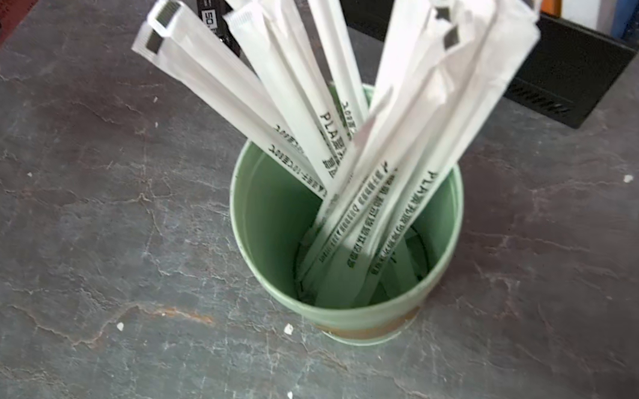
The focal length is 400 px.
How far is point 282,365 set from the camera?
0.304 metres

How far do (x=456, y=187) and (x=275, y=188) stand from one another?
101 mm

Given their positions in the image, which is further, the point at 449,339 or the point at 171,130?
the point at 171,130

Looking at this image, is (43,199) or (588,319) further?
(43,199)

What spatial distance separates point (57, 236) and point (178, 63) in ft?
0.980

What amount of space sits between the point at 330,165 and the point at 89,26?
40.8 cm

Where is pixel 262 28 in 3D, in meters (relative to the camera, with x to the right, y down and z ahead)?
(-0.024, -0.066, 0.168)

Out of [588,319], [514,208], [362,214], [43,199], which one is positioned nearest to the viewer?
[362,214]

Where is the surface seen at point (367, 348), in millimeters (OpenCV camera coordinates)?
(35, 103, 300)

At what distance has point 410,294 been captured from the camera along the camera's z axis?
0.524 feet

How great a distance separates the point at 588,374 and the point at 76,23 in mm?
590

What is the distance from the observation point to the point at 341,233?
219mm

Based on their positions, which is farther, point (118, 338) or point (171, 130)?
point (171, 130)

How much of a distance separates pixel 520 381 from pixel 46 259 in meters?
0.401

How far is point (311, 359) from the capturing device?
0.303 metres

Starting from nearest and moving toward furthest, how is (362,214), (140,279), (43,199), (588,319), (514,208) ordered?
1. (362,214)
2. (588,319)
3. (514,208)
4. (140,279)
5. (43,199)

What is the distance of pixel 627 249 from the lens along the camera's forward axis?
0.981 feet

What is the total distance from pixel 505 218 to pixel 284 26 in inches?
9.24

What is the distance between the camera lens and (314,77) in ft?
0.609

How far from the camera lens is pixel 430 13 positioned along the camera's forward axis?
0.146 metres

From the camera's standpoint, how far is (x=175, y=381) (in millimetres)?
312

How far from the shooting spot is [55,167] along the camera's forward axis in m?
0.401

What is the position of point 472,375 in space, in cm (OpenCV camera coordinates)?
(10.6, 11.5, 28.3)
